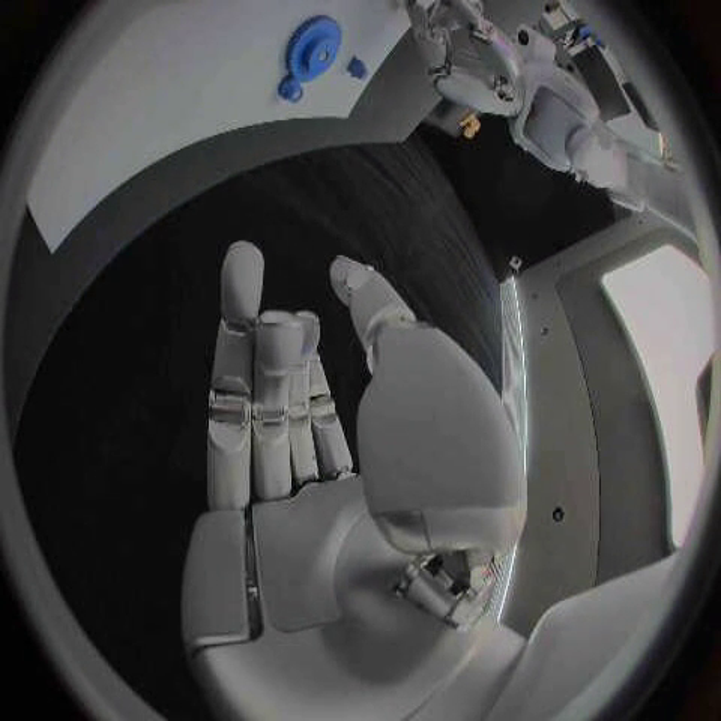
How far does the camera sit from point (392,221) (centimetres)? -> 104.0 centimetres.
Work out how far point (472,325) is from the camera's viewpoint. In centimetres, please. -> 148.4 centimetres.
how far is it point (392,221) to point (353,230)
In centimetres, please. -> 33.3 centimetres.
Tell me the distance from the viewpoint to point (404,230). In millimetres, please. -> 1096 millimetres.
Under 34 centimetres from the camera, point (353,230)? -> Nope.
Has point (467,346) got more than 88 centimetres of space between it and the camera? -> Yep.
